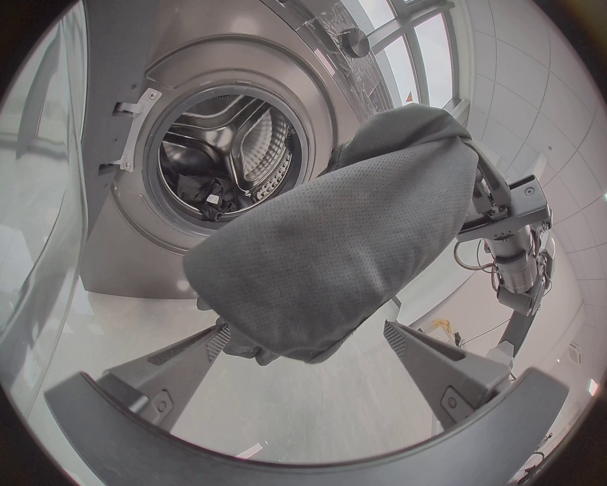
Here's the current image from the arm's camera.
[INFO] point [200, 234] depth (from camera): 33.3 centimetres.
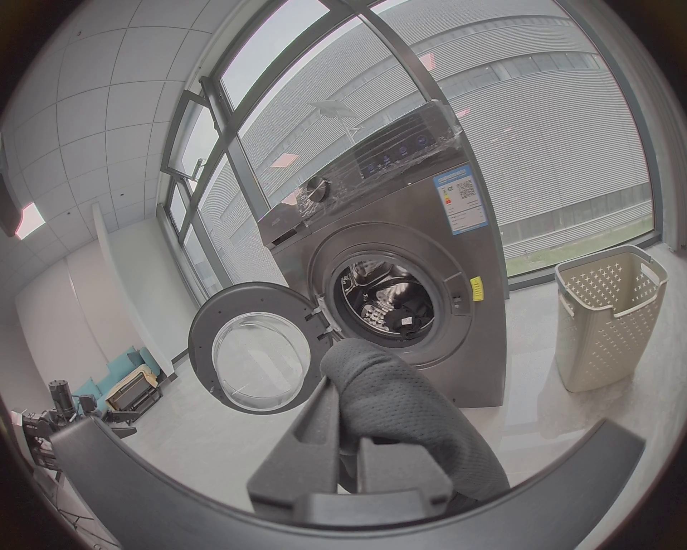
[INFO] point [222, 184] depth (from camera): 173.6 centimetres.
